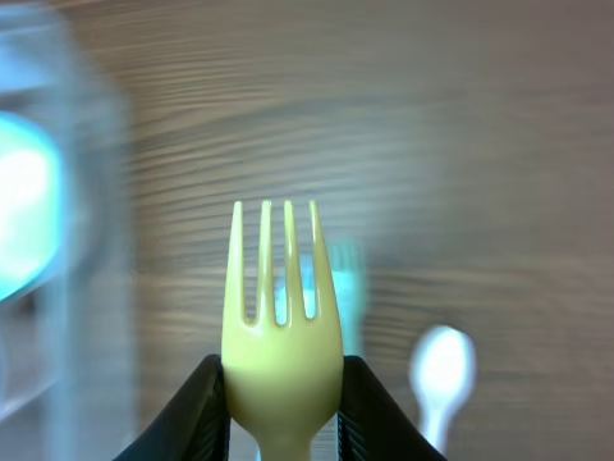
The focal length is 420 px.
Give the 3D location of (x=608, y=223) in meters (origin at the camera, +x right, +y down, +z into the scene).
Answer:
(0.192, -0.005, 0.275)

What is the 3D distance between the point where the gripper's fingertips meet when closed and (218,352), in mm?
211

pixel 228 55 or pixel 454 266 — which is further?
pixel 228 55

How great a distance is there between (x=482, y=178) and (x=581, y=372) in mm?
136

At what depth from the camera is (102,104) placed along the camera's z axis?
1.010 feet

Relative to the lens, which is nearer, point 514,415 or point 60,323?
point 514,415

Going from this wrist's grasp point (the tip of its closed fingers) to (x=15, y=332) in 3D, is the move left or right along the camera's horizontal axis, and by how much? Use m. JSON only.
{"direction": "left", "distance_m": 0.182}

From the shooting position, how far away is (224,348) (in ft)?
0.288

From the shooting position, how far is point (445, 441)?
0.901 ft

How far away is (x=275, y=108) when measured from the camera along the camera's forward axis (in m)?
0.298

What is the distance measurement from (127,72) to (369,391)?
0.316m

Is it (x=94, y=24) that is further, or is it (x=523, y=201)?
(x=94, y=24)

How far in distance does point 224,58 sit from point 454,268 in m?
0.221

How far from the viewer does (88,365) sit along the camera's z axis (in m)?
0.298

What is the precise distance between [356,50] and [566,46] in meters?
0.138

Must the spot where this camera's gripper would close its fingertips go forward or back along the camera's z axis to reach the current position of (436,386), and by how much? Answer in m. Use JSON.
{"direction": "forward", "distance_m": 0.172}

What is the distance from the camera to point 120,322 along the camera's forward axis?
0.977ft

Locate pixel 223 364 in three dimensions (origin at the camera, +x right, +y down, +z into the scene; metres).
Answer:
(-0.018, 0.028, 0.086)

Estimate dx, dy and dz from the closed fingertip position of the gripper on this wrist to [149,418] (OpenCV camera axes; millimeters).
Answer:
(-108, 101, 197)

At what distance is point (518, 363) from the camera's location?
0.901ft

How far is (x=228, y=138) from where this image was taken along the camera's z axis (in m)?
0.299

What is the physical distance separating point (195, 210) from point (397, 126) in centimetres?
15.5

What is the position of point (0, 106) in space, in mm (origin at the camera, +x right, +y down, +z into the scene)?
(-241, -97, 308)

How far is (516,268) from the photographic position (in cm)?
27.8

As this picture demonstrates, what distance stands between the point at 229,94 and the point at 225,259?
0.397 ft
